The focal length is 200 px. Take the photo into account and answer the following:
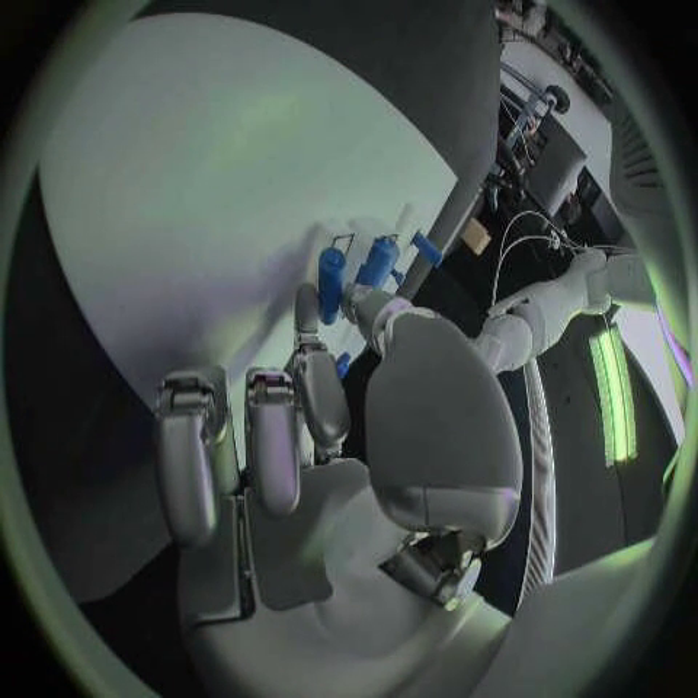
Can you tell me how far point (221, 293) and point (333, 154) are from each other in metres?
0.07

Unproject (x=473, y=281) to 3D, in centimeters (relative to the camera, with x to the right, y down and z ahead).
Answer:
(180.3, -75.1, 234.5)

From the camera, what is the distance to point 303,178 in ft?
0.25

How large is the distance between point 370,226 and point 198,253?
12.5 cm

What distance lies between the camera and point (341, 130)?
2.76 inches

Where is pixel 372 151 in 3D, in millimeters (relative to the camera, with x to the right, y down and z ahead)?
(17, -93, 93)

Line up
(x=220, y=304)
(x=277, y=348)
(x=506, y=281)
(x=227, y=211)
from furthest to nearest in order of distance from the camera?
(x=506, y=281), (x=277, y=348), (x=220, y=304), (x=227, y=211)

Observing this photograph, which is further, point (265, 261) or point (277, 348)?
point (277, 348)

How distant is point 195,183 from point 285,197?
4.0 cm

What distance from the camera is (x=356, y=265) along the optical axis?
0.14 metres

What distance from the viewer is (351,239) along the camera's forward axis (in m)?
0.11

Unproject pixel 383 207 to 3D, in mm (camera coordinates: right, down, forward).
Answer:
(31, -90, 140)

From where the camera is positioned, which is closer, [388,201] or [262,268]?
[262,268]

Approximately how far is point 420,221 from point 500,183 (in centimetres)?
59.5

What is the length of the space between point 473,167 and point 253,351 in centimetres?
44.8

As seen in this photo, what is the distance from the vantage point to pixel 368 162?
0.10 meters

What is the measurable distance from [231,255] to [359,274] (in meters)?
0.09

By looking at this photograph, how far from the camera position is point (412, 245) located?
239 mm

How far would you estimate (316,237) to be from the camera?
0.356ft

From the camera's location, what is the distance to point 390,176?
0.12 meters

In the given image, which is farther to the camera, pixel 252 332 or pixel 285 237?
pixel 252 332

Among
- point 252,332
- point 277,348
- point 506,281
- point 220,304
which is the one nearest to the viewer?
point 220,304

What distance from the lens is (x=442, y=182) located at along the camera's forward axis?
7.91 inches
